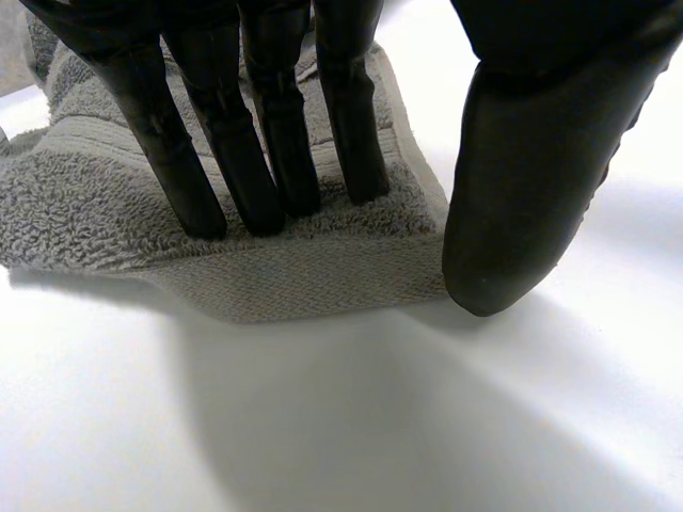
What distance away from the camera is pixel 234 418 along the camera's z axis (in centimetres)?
12.7

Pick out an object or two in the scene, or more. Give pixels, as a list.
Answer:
- towel [266, 281]

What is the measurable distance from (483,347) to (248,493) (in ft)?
0.265

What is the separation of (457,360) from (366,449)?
38mm

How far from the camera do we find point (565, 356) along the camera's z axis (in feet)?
0.413

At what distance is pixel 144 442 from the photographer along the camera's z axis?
0.127 m

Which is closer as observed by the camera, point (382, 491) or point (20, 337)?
point (382, 491)

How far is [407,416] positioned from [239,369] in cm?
5.5

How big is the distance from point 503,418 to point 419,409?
0.023 meters

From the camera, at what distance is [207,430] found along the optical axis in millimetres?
126

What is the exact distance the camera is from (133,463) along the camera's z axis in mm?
123

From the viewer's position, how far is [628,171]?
0.558ft

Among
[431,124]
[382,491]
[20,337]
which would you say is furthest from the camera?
[431,124]

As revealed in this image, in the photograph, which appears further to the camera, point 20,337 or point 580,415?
point 20,337

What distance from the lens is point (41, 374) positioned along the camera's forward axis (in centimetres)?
14.6

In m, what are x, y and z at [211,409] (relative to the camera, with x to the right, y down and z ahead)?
(-0.041, 0.047, 0.130)

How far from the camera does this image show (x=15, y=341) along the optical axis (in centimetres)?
15.6

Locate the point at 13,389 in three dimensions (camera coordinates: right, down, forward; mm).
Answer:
(-114, 45, 144)
